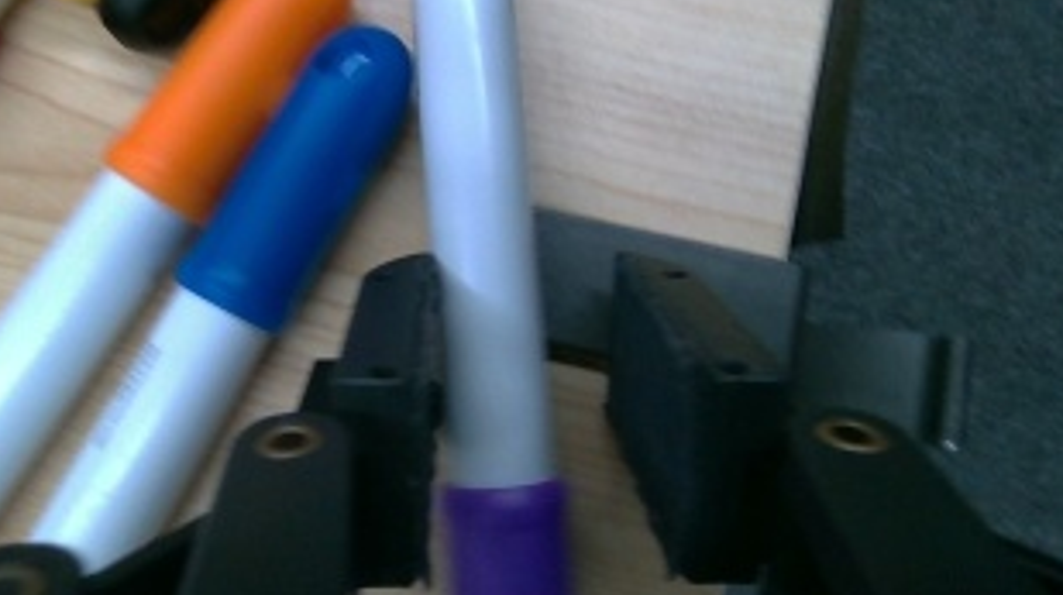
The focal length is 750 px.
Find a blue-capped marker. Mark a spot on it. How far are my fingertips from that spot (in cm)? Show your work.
Where the fingertips would meet: pixel (518, 305), depth ≈ 11.2 cm
Blue-capped marker: pixel (249, 266), depth ≈ 10.4 cm
Forward = object depth - fingertip depth = 10.4 - 11.2 = -0.8 cm
Right of the fingertips ≈ -3.8 cm
Down from the fingertips ≈ -0.6 cm
Total distance = √(forward² + right² + down²) = √((-0.8)² + (-3.8)² + (-0.6)²) = 3.9 cm
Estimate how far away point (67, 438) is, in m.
0.113
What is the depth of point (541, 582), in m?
0.094
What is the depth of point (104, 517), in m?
0.099
